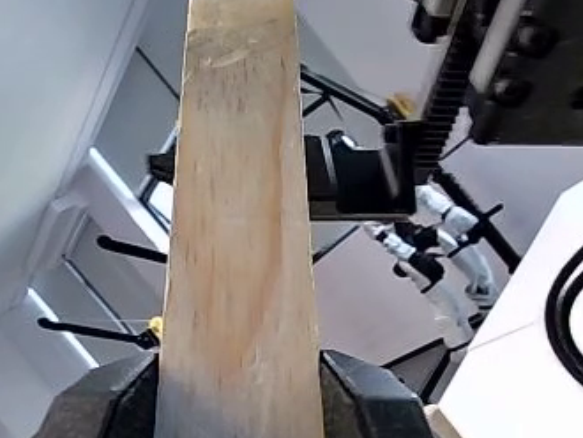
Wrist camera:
**Question:** Give the 3D distance separating pixel x=126, y=368 and pixel x=287, y=248.
A) 62 mm B) 99 mm C) 24 mm D) 39 mm
**Answer:** D

**Question:** Camera distance of pixel x=198, y=279?
A) 68 mm B) 97 mm C) 139 mm D) 48 mm
**Answer:** B

**Question:** For this image, determine the depth of pixel x=285, y=269.
A) 100 mm B) 50 mm
**Answer:** A

**Question:** How far away from the viewer does pixel x=297, y=401 sit?
A) 82 mm B) 128 mm
**Answer:** A

**Question:** Which is further into the scene, pixel x=287, y=248 or pixel x=126, y=368?
A) pixel x=126, y=368 B) pixel x=287, y=248
**Answer:** B

**Question:** What depth does the camera see pixel x=195, y=94 at?
A) 127 mm B) 241 mm C) 458 mm
**Answer:** A

**Question:** Give me the depth of pixel x=310, y=430.
A) 51 mm B) 80 mm
**Answer:** B

